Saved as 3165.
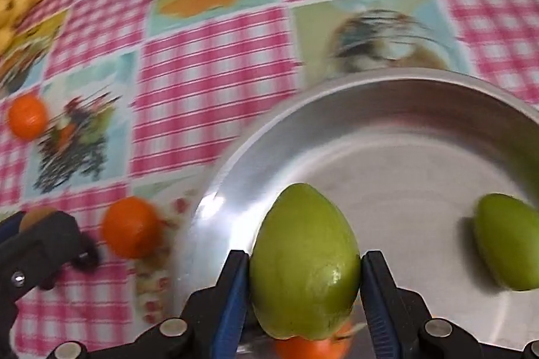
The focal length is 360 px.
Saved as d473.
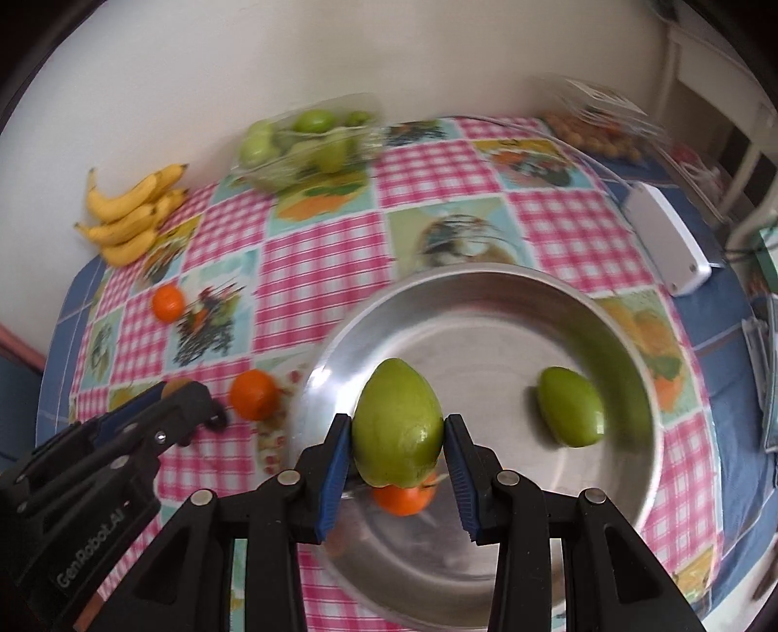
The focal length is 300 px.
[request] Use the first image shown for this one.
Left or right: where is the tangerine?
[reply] left
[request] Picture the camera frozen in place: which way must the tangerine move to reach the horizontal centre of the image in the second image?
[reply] right
